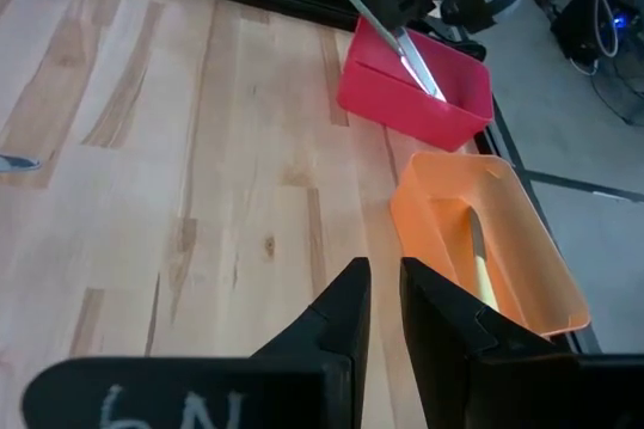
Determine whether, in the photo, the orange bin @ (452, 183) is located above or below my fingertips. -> above
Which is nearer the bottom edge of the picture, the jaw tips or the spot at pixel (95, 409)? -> the spot at pixel (95, 409)
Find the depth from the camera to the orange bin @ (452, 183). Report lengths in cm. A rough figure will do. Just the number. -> 43
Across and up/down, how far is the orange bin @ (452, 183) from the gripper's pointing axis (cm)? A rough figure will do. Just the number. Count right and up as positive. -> 9, -6
